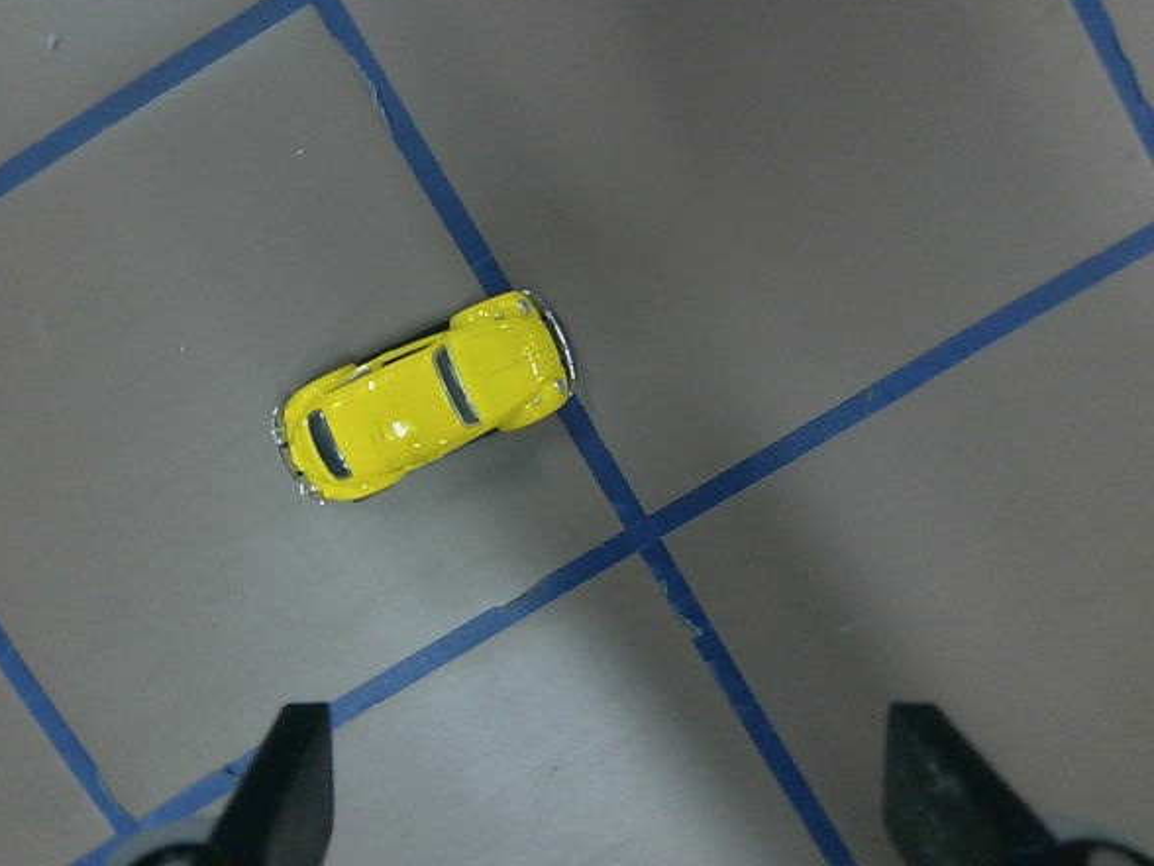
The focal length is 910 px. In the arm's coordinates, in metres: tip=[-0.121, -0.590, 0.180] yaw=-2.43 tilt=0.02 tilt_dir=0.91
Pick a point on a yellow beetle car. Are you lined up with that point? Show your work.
Yellow beetle car: at (422, 399)
Where the gripper would land: (575, 495)
Error right in the picture ≈ -0.054 m
Error up in the picture ≈ 0.040 m
Picture right, in the arm's axes = (cos(yaw), sin(yaw)) = (cos(-2.43), sin(-2.43)) = (-0.757, -0.653)
Picture up, in the arm's axes = (-sin(yaw), cos(yaw)) = (0.653, -0.757)
Move = error right × picture right + error up × picture up = -0.054 × (-0.757, -0.653) + 0.040 × (0.653, -0.757) = (0.067, 0.005) m
Goal = tip + move = (-0.121, -0.590) + (0.067, 0.005) = (-0.054, -0.585) m
Distance to move = √(0.067² + 0.005²) = 0.067 m
Lined up (within 0.02 m)? 0.067 ≥ 0.02, so no
